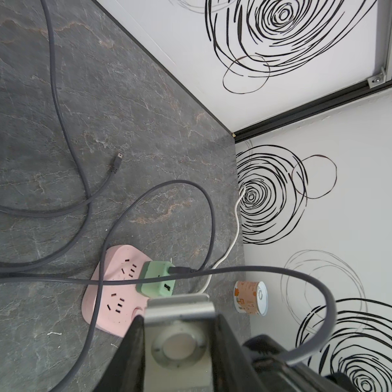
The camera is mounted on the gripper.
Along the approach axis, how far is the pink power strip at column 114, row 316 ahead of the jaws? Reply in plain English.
The pink power strip at column 114, row 316 lies ahead of the gripper tips, along the gripper axis, by 11.2 cm.
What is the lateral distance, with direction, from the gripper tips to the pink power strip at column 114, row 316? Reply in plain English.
The sideways correction needed to align the end effector with the pink power strip at column 114, row 316 is 7.9 cm left.
